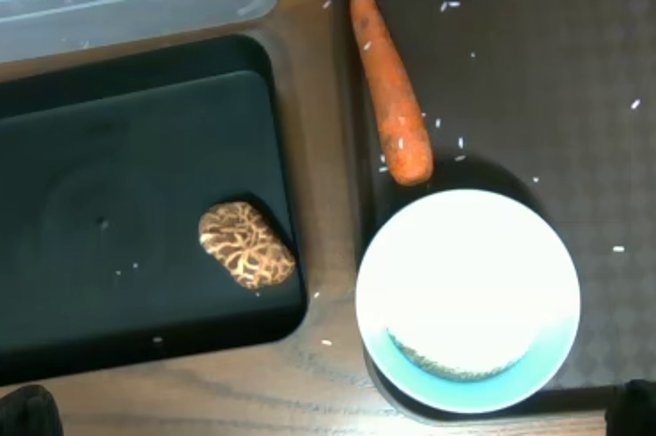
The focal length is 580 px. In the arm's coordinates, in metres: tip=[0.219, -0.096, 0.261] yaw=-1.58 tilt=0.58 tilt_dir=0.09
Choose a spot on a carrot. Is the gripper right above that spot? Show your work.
Carrot: at (403, 132)
Spot straight below the gripper: (358, 319)
Error right in the picture ~ 0.027 m
Error up in the picture ~ 0.109 m
Picture right, in the arm's axes = (cos(yaw), sin(yaw)) = (cos(-1.58), sin(-1.58)) = (-0.009, -1.000)
Picture up, in the arm's axes = (-sin(yaw), cos(yaw)) = (1.000, -0.009)
Move = error right * picture right + error up * picture up = 0.027 * (-0.009, -1.000) + 0.109 * (1.000, -0.009) = (0.109, -0.028) m
New position = tip + move = (0.219, -0.096) + (0.109, -0.028) = (0.328, -0.124) m
Length of the move = sqrt(0.109**2 + (-0.028)**2) = 0.113 m
Lined up (within 0.02 m)? 0.113 >= 0.02, so no
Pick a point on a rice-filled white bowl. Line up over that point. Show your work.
Rice-filled white bowl: at (468, 295)
Spot straight below the gripper: (358, 319)
Error right in the picture ~ 0.066 m
Error up in the picture ~ 0.013 m
Picture right, in the arm's axes = (cos(yaw), sin(yaw)) = (cos(-1.58), sin(-1.58)) = (-0.009, -1.000)
Picture up, in the arm's axes = (-sin(yaw), cos(yaw)) = (1.000, -0.009)
Move = error right * picture right + error up * picture up = 0.066 * (-0.009, -1.000) + 0.013 * (1.000, -0.009) = (0.012, -0.066) m
New position = tip + move = (0.219, -0.096) + (0.012, -0.066) = (0.231, -0.162) m
Length of the move = sqrt(0.012**2 + (-0.066)**2) = 0.067 m
Lined up before the move (within 0.02 m)? 0.067 >= 0.02, so no
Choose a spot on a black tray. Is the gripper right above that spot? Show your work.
Black tray: at (43, 179)
Spot straight below the gripper: (358, 319)
Error right in the picture ~ -0.214 m
Error up in the picture ~ 0.087 m
Picture right, in the arm's axes = (cos(yaw), sin(yaw)) = (cos(-1.58), sin(-1.58)) = (-0.009, -1.000)
Picture up, in the arm's axes = (-sin(yaw), cos(yaw)) = (1.000, -0.009)
Move = error right * picture right + error up * picture up = -0.214 * (-0.009, -1.000) + 0.087 * (1.000, -0.009) = (0.089, 0.213) m
New position = tip + move = (0.219, -0.096) + (0.089, 0.213) = (0.308, 0.117) m
Length of the move = sqrt(0.089**2 + 0.213**2) = 0.231 m
Lined up (within 0.02 m)? 0.231 >= 0.02, so no
